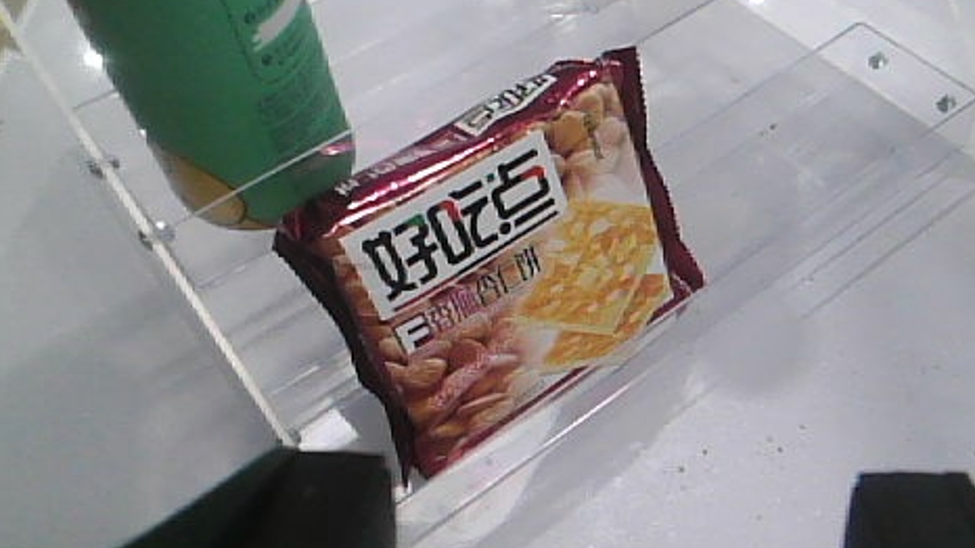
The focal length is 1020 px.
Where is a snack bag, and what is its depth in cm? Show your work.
Position in the image: (496, 262)
Edge pixels: (352, 348), (658, 172)
Size in the image = sqrt((658 - 352)^2 + (348 - 172)^2) = 353 px
Physical size ≈ 13.3 cm
Depth = focal length * physical size / size in the image = 1020 * 13.3 / 353 = 38.4 cm
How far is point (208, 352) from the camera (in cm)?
45.6
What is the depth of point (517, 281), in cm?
37.1
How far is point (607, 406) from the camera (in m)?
0.429
